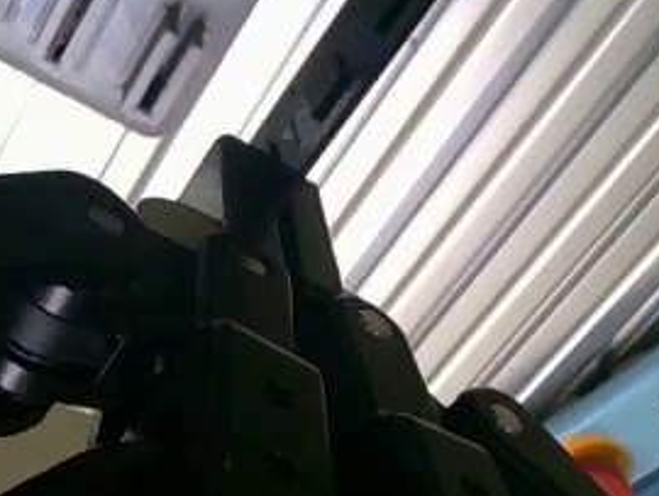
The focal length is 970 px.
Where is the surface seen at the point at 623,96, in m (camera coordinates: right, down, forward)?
(0.111, -0.058, 0.382)

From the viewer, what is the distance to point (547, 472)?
0.357ft

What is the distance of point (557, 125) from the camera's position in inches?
15.14

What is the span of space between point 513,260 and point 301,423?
0.334 meters

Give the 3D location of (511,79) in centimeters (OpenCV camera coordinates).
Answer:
(6.8, -6.4, 37.3)

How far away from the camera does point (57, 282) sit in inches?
3.87

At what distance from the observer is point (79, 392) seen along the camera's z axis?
10.5 centimetres

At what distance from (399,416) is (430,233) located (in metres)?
0.307

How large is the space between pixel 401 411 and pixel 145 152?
285 millimetres

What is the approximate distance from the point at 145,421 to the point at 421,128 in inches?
11.39

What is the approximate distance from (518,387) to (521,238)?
7.8cm

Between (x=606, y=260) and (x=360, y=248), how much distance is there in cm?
10.4

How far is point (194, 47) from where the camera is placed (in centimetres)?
32.3

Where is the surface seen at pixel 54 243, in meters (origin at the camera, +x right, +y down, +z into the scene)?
(-0.029, 0.000, 0.100)

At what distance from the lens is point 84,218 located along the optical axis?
0.107m

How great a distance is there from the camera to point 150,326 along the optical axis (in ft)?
0.357

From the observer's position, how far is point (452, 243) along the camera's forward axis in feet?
1.335

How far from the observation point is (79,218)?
0.106m
